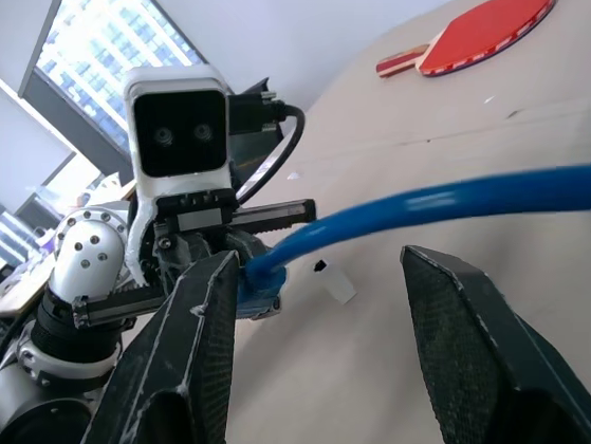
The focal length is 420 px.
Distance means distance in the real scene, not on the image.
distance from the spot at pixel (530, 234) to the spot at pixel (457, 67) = 0.285 metres
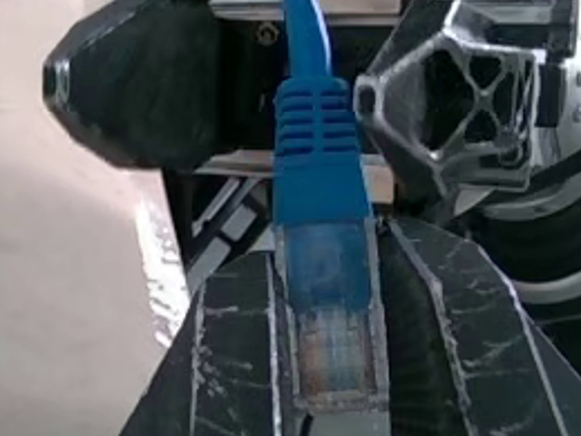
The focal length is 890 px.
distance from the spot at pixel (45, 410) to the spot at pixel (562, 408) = 0.220 metres
